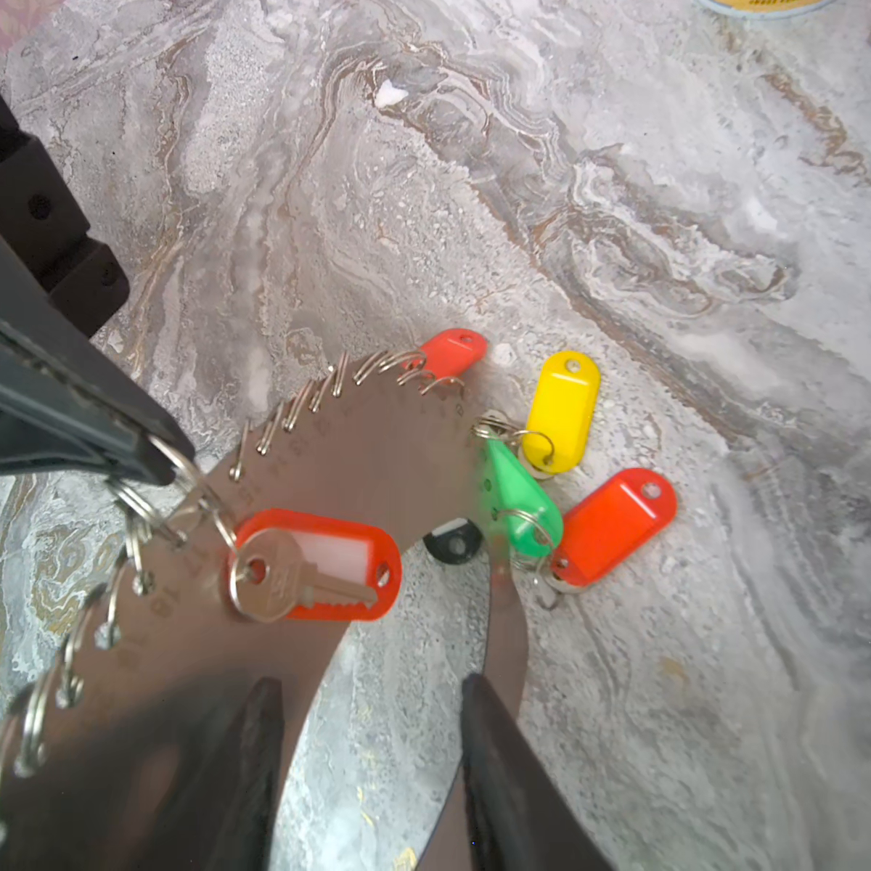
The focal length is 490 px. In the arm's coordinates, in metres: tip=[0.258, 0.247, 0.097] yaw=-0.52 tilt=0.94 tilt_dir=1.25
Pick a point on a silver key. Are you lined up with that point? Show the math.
Silver key: at (300, 589)
Where the gripper would land if lowered straight down: (425, 690)
Error right in the picture ≈ -0.013 m
Error up in the picture ≈ 0.020 m
Picture right, in the arm's axes = (cos(yaw), sin(yaw)) = (cos(-0.52), sin(-0.52)) = (0.868, -0.497)
Picture up, in the arm's axes = (-sin(yaw), cos(yaw)) = (0.497, 0.868)
Move = error right · picture right + error up · picture up = -0.013 · (0.868, -0.497) + 0.020 · (0.497, 0.868) = (-0.001, 0.024) m
Target = tip + move = (0.258, 0.247) + (-0.001, 0.024) = (0.257, 0.271) m
Length of the move = √((-0.001)² + 0.024²) = 0.024 m
Lined up (within 0.02 m)? 0.024 ≥ 0.02, so no
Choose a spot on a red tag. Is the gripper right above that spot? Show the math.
Red tag: at (451, 353)
Where the gripper would land if lowered straight down: (425, 690)
Error right in the picture ≈ 0.019 m
Error up in the picture ≈ 0.116 m
Picture right, in the arm's axes = (cos(yaw), sin(yaw)) = (cos(-0.52), sin(-0.52)) = (0.868, -0.497)
Picture up, in the arm's axes = (-sin(yaw), cos(yaw)) = (0.497, 0.868)
Move = error right · picture right + error up · picture up = 0.019 · (0.868, -0.497) + 0.116 · (0.497, 0.868) = (0.074, 0.091) m
Target = tip + move = (0.258, 0.247) + (0.074, 0.091) = (0.332, 0.338) m
Length of the move = √(0.074² + 0.091²) = 0.117 m
Lined up (within 0.02 m)? 0.117 ≥ 0.02, so no
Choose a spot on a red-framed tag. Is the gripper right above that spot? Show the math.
Red-framed tag: at (345, 550)
Where the gripper would land if lowered straight down: (425, 690)
Error right in the picture ≈ -0.005 m
Error up in the picture ≈ 0.029 m
Picture right, in the arm's axes = (cos(yaw), sin(yaw)) = (cos(-0.52), sin(-0.52)) = (0.868, -0.497)
Picture up, in the arm's axes = (-sin(yaw), cos(yaw)) = (0.497, 0.868)
Move = error right · picture right + error up · picture up = -0.005 · (0.868, -0.497) + 0.029 · (0.497, 0.868) = (0.010, 0.028) m
Target = tip + move = (0.258, 0.247) + (0.010, 0.028) = (0.268, 0.275) m
Length of the move = √(0.010² + 0.028²) = 0.030 m
Lined up (within 0.02 m)? 0.030 ≥ 0.02, so no
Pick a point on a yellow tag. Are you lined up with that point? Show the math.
Yellow tag: at (563, 411)
Where the gripper would land if lowered straight down: (425, 690)
Error right in the picture ≈ 0.059 m
Error up in the picture ≈ 0.089 m
Picture right, in the arm's axes = (cos(yaw), sin(yaw)) = (cos(-0.52), sin(-0.52)) = (0.868, -0.497)
Picture up, in the arm's axes = (-sin(yaw), cos(yaw)) = (0.497, 0.868)
Move = error right · picture right + error up · picture up = 0.059 · (0.868, -0.497) + 0.089 · (0.497, 0.868) = (0.095, 0.048) m
Target = tip + move = (0.258, 0.247) + (0.095, 0.048) = (0.353, 0.295) m
Length of the move = √(0.095² + 0.048²) = 0.106 m
Lined up (within 0.02 m)? 0.106 ≥ 0.02, so no
